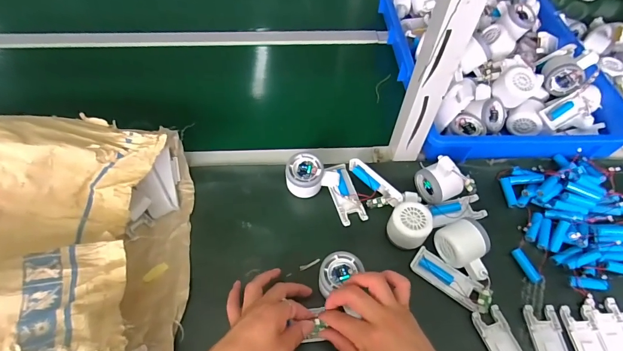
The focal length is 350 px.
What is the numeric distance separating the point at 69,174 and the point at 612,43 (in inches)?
41.52

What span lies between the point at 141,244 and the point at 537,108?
0.69 metres

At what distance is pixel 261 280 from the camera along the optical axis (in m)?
0.45

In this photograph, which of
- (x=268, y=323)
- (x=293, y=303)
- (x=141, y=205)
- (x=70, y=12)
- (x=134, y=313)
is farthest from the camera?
(x=70, y=12)

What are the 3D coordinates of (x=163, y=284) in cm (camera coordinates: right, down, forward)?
(-20.6, 15.1, 49.3)

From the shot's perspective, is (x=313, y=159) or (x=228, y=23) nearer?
(x=313, y=159)

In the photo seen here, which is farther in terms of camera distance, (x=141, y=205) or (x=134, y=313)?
(x=141, y=205)

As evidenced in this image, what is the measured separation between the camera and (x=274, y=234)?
543 millimetres

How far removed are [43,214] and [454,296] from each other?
1.752ft

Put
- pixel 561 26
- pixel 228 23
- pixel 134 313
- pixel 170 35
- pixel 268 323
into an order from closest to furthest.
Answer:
1. pixel 268 323
2. pixel 134 313
3. pixel 561 26
4. pixel 170 35
5. pixel 228 23

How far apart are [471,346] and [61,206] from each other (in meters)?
0.56

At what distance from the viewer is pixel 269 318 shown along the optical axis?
375mm

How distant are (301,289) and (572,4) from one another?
114.4 centimetres

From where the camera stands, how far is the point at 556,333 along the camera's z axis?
467mm

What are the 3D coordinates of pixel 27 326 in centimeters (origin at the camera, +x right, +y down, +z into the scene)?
(-27.7, 14.7, 34.5)

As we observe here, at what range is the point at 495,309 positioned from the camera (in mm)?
475

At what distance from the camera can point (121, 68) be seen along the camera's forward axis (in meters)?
1.15

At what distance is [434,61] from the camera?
0.44m

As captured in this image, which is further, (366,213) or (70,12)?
(70,12)

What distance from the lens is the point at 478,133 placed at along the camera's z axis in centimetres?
59.1

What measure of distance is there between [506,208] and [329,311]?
1.158ft

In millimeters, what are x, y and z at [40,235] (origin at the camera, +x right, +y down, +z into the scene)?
(-320, 71, 417)

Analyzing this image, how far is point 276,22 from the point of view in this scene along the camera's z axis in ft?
3.91
